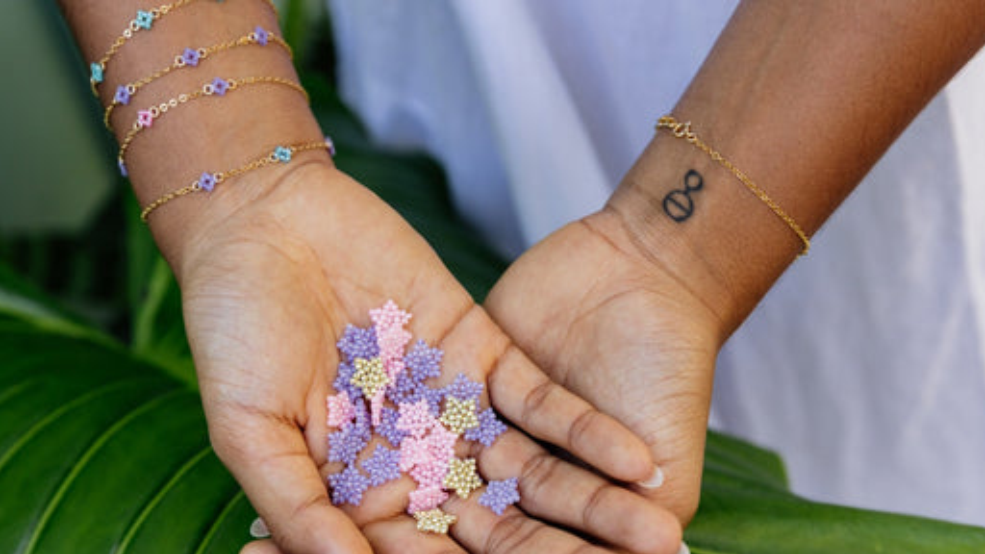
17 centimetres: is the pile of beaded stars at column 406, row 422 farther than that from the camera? yes
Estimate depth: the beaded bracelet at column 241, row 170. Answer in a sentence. That's 39.4 centimetres.
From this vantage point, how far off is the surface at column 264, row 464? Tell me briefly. Roughly 33.6 centimetres.
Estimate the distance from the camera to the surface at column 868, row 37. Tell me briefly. About 35.7 centimetres.
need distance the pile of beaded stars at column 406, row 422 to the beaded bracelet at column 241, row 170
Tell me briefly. Around 8.8 centimetres, point to point.
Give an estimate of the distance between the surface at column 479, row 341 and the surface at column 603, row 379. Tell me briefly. Around 4.1 centimetres.
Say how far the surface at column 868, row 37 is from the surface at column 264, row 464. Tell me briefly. Best guess: 19.1 centimetres.
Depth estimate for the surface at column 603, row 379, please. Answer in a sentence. The depth is 36.0 centimetres.
